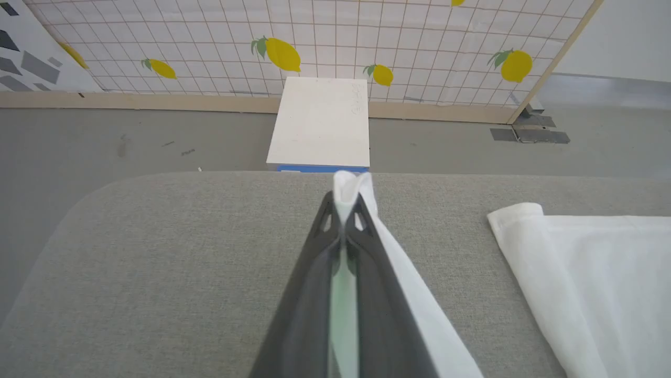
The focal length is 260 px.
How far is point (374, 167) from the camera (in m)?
0.732
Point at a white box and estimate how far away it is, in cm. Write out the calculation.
Location: (320, 134)
Endpoints: (275, 123), (368, 126)
Apparent span = √((368 − 275)² + (126 − 123)²) = 93 px
True span ≈ 22.1 cm
Depth = focal length × true span / apparent span = 260 × 22.1 / 93 = 61.8 cm
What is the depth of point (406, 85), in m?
0.711
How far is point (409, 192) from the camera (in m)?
0.264
